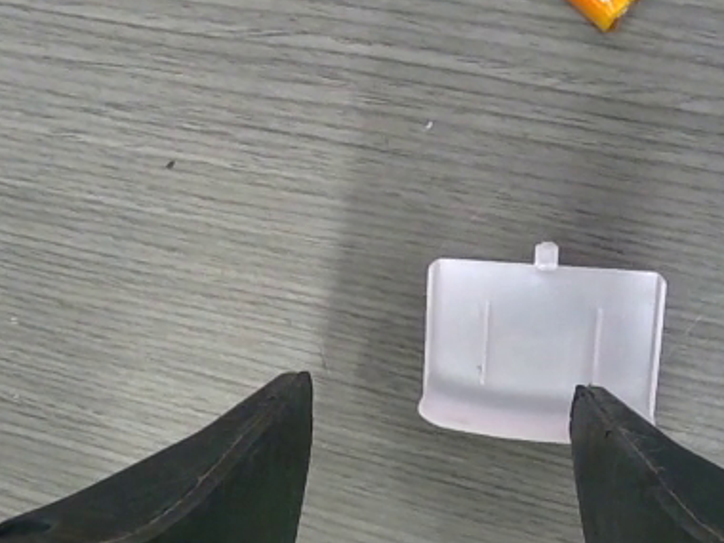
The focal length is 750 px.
1. i need the depth for the spot at (698,25)
Report lengths in cm.
approx. 14.1 centimetres
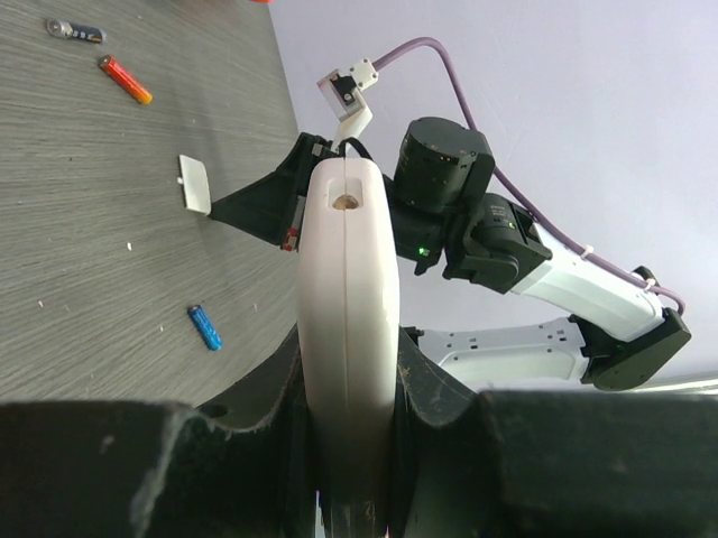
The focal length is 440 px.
2. i need the depth for the spot at (71,19)
Report lengths in cm.
approx. 28.4 centimetres
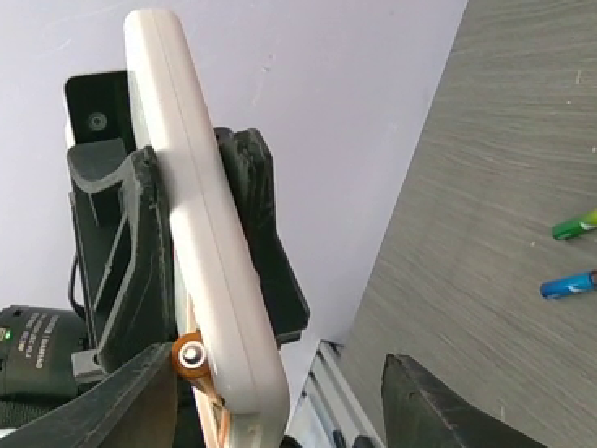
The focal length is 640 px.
3. i need the depth for the spot at (364,325)
Report lengths in cm.
approx. 68.3 centimetres
